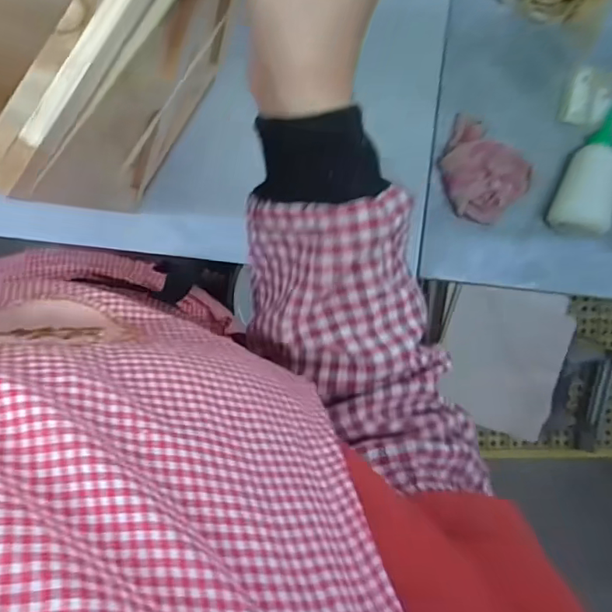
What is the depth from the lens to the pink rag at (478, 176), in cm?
63.6
